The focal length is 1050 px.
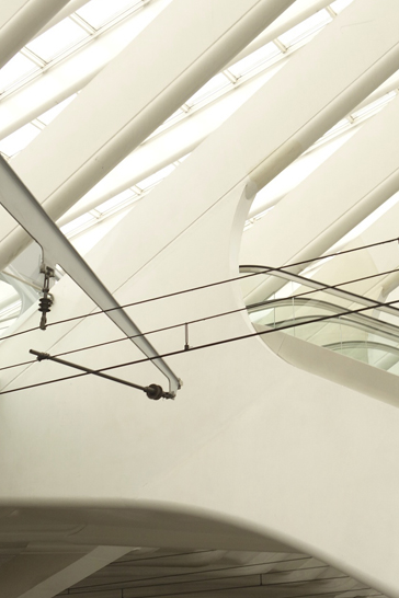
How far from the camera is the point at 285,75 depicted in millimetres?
12019

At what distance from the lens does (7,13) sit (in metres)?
8.58

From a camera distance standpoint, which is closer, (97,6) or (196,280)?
(196,280)

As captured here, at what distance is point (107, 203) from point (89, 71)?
4194mm

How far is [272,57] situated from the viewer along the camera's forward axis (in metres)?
17.3

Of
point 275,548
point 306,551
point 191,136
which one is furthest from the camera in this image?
point 191,136

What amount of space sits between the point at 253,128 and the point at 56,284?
3074 mm

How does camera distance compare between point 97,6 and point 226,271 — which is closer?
point 226,271

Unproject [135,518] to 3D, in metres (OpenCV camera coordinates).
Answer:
(-0.79, 2.73, 13.14)

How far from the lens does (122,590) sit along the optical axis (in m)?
21.9

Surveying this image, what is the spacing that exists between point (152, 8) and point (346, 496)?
806 cm

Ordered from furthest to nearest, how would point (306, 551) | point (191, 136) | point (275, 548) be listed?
point (191, 136) > point (275, 548) > point (306, 551)

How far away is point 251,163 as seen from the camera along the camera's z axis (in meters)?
12.3

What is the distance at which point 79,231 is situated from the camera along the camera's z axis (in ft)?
67.2

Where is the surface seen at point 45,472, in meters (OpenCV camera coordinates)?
(-1.79, 2.03, 12.39)

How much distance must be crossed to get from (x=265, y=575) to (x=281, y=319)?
965 cm

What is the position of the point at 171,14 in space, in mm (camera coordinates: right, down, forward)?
(-274, -2808, 10389)

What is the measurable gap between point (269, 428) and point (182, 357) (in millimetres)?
1361

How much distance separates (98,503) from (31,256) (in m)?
2.96

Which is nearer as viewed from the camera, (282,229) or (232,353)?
(232,353)

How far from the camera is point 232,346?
12.0 m

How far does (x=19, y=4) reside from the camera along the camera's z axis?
8.53 m

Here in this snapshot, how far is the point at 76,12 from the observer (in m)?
15.3
